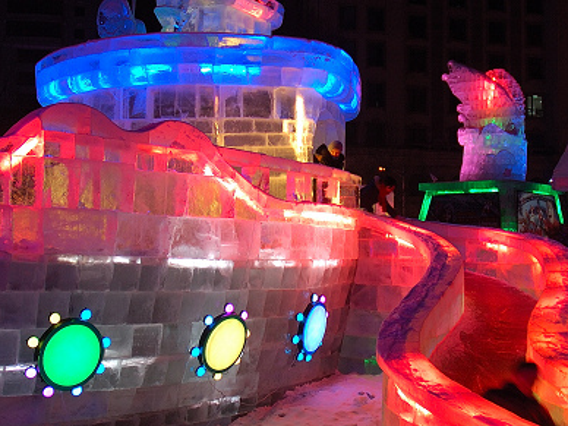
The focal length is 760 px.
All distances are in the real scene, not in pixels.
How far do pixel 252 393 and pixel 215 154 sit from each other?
3.16 meters

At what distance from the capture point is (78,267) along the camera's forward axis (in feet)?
25.6

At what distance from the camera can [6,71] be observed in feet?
210

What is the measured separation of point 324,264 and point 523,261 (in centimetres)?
308

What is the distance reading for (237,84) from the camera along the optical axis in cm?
1394

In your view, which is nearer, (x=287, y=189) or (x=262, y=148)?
(x=287, y=189)

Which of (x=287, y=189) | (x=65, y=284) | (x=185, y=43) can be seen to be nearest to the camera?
(x=65, y=284)

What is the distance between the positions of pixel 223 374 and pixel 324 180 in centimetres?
396

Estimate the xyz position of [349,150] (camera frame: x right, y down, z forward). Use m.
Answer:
(4.07, -3.92, 48.12)

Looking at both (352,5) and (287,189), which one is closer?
(287,189)

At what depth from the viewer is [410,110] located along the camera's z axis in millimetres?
50414

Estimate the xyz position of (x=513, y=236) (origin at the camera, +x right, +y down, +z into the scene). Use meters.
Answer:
(3.55, 0.37, 11.90)

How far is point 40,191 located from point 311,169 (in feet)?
15.8

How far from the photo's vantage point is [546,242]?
1133 centimetres

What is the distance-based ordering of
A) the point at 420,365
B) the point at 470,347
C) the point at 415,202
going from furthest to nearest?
1. the point at 415,202
2. the point at 470,347
3. the point at 420,365

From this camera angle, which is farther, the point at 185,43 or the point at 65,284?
the point at 185,43

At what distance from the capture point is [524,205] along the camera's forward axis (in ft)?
69.2

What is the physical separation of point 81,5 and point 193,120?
58.3 metres

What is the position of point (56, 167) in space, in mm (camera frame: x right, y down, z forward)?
(-2285, -453, 7679)

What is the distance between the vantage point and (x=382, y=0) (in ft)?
165

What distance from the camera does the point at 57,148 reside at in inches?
303

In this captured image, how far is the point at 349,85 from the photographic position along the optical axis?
15436 mm

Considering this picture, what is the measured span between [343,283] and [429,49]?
42.3 metres
